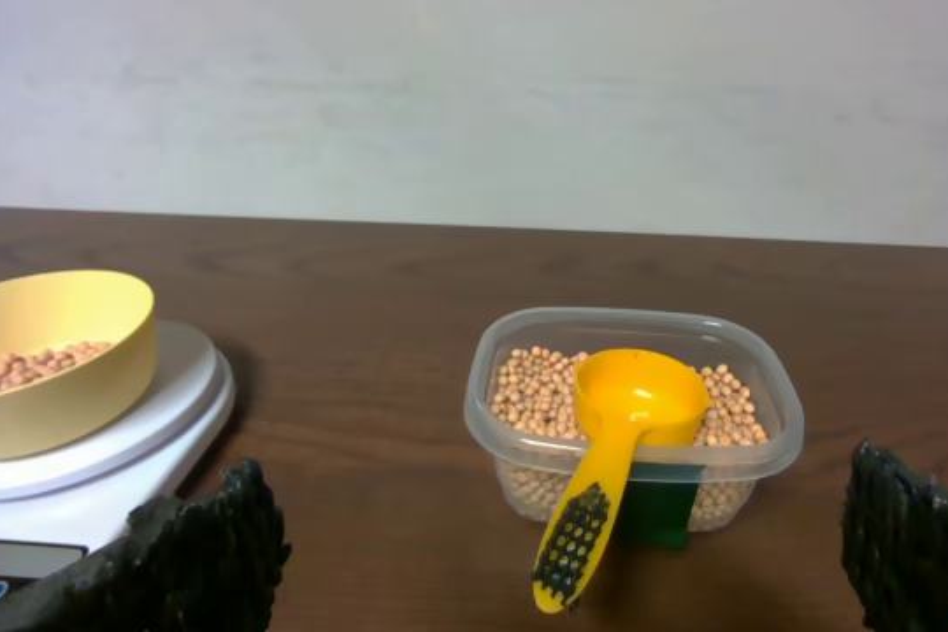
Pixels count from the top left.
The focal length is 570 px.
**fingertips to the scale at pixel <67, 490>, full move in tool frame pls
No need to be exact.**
It's 9 inches left, 5 inches down and 5 inches forward.

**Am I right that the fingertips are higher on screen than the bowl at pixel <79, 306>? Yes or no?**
No.

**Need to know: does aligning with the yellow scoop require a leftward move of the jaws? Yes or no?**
no

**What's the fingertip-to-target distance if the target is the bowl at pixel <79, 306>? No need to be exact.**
I estimate 14 inches.

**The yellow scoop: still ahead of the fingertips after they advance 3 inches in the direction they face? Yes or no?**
yes

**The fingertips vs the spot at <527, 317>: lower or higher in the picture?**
In the picture, the fingertips appear lower than the spot at <527, 317>.

